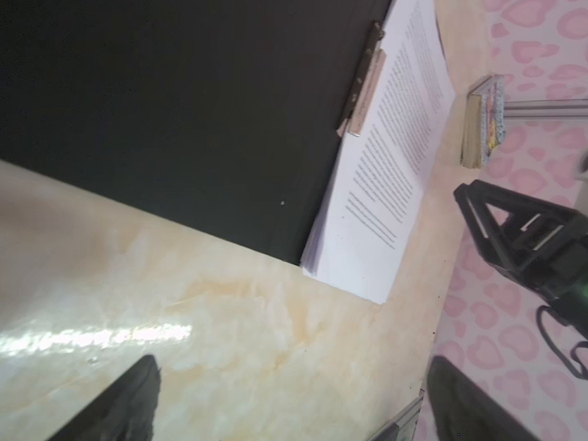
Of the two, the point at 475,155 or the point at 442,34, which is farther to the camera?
the point at 475,155

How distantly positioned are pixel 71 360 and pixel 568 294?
0.364m

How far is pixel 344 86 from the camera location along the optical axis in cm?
22.0

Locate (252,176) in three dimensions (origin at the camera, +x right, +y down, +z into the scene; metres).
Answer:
(-0.025, -0.025, 0.169)

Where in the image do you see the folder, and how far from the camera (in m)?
(159, 91), 0.121 m

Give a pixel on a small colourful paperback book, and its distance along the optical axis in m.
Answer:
(483, 120), 0.525 m

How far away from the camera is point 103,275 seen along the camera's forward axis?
120 millimetres

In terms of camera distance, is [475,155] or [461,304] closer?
[475,155]

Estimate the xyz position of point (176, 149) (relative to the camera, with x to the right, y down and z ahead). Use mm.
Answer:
(-56, -32, 132)

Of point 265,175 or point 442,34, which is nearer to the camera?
point 265,175

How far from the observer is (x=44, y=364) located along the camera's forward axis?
0.367 ft

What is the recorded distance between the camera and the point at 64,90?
0.322ft

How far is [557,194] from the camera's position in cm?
67.6

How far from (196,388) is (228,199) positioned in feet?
0.356

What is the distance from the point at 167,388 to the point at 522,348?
31.67 inches

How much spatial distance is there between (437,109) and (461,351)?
61.1cm

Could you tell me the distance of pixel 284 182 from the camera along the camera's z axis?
0.630 ft

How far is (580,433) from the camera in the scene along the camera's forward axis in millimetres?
588

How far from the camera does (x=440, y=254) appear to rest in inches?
22.50
